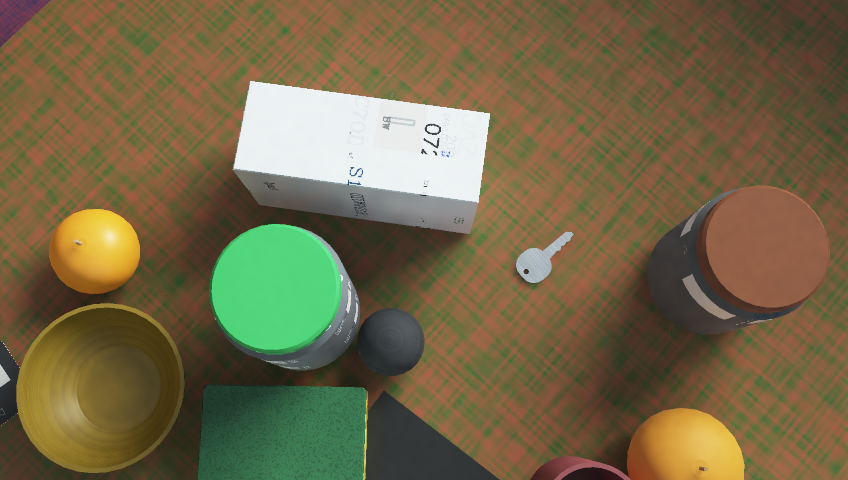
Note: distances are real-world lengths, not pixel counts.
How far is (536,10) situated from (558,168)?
13.3 centimetres

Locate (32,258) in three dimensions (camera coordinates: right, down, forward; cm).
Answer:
(-29.6, 1.4, 65.5)

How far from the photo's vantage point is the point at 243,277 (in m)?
0.514

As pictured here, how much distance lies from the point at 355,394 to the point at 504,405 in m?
0.111

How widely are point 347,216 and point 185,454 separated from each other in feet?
0.689

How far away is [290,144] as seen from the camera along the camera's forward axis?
0.571 m

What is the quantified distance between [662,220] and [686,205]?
0.074ft

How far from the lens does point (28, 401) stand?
600mm

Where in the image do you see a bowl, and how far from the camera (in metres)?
[100, 388], 0.632 metres

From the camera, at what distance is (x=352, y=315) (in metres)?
0.581

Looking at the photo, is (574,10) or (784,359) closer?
(784,359)

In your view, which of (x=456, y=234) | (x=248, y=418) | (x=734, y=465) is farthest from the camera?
(x=456, y=234)

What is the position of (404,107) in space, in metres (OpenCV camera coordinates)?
(-0.013, -0.088, 0.576)

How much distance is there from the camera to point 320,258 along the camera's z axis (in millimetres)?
517

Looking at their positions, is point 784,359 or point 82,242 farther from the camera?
point 784,359

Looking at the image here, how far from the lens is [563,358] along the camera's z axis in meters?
0.642

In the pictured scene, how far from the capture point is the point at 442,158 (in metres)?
0.569

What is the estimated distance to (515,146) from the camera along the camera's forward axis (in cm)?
67.4

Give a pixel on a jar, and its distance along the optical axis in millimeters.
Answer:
(284, 297), 512 millimeters
